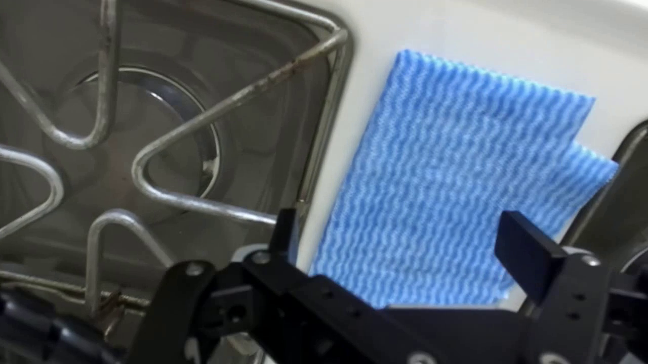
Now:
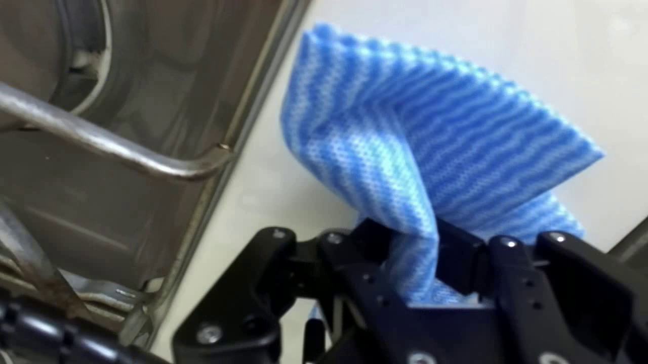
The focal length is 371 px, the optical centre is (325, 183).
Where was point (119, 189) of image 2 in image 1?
[231, 242]
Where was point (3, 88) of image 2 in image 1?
[185, 196]
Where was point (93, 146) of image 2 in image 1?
[238, 217]
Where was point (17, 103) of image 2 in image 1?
[194, 203]
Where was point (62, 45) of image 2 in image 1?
[198, 162]
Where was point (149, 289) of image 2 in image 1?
hidden
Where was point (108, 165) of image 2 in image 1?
[222, 227]
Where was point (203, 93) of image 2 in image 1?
[280, 168]
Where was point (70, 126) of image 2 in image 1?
[223, 209]
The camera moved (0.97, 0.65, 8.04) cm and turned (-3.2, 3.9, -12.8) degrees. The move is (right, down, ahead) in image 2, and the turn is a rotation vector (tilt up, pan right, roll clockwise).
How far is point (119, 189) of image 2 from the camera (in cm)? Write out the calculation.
Same point in image 1: (231, 242)
Lens distortion: small
Corrected for the turn = (231, 242) rotated by (3.2, -3.9, 12.8) degrees = (196, 197)
Disparity in x = 196 - 119 = 77 px
Pixels from centre = 196 - 325 = -129 px
Depth = (focal length · move right - pixels from centre · move ahead) / disparity = (371 · 0.97 - (-129) · 8.04) / 77 = (359.87 - (-1037.16)) / 77 = 1397.03 / 77 = 18.1 cm
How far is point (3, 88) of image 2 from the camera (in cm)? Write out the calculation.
Same point in image 1: (185, 196)
Lens distortion: small
Corrected for the turn = (185, 196) rotated by (3.2, -3.9, 12.8) degrees = (158, 140)
Disparity in x = 158 - 3 = 155 px
Pixels from centre = 158 - 325 = -167 px
Depth = (focal length · move right - pixels from centre · move ahead) / disparity = (371 · 0.97 - (-167) · 8.04) / 155 = (359.87 - (-1342.68)) / 155 = 1702.55 / 155 = 11.0 cm
